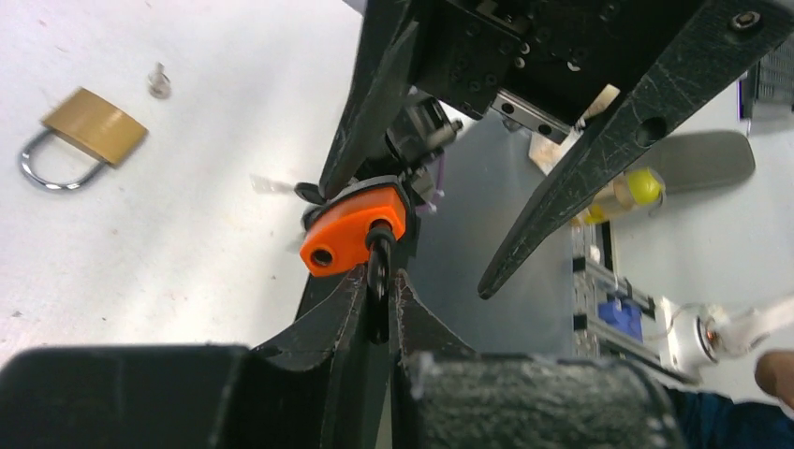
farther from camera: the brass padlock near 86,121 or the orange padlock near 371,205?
The brass padlock.
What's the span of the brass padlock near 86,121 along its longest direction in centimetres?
About 10 centimetres.
